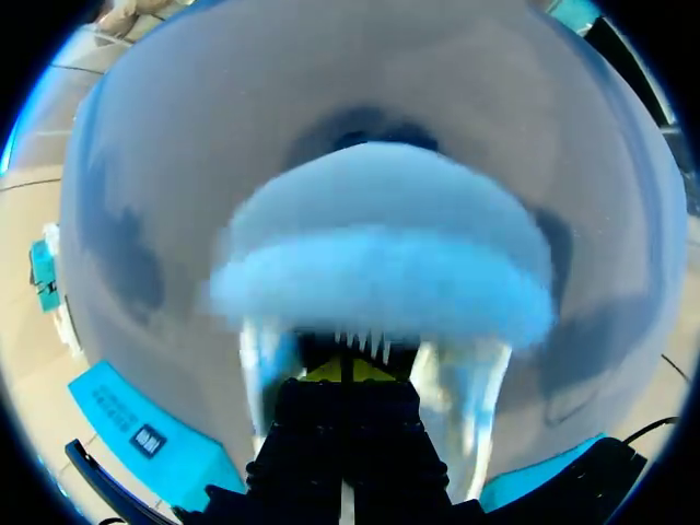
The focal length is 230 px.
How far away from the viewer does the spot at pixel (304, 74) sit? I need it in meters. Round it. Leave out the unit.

0.11

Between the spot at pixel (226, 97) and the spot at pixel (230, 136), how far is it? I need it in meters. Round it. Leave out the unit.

0.04

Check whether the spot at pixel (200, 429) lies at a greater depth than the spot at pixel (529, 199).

yes

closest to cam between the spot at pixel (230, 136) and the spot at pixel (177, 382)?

spot at pixel (230, 136)

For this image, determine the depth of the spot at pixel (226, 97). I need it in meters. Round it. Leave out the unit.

0.12

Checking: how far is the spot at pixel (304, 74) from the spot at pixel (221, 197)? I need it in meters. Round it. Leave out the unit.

0.10

